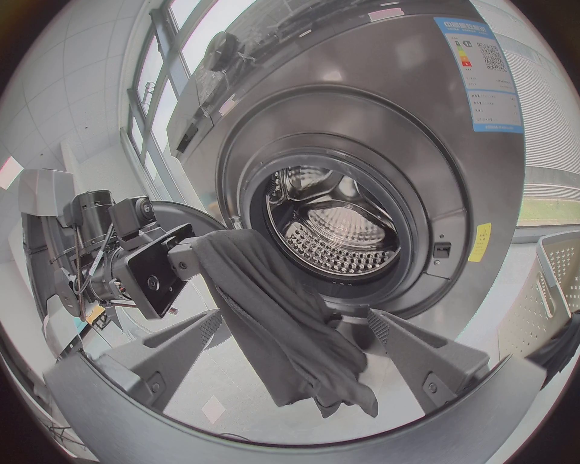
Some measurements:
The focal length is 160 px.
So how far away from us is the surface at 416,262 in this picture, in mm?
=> 177
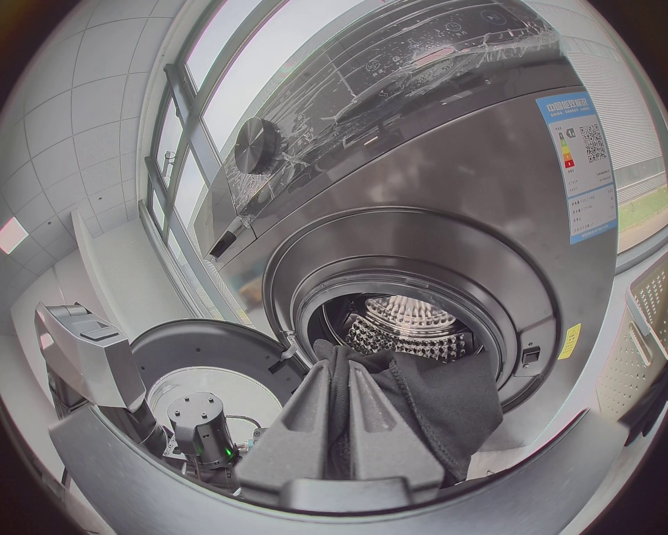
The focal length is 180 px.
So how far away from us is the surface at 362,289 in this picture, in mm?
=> 195
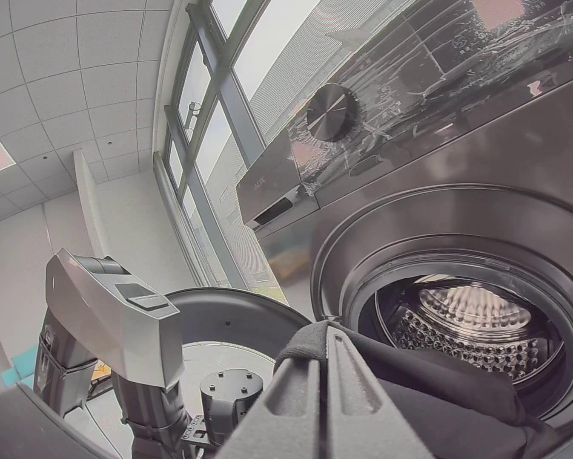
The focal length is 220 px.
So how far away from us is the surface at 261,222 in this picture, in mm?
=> 398
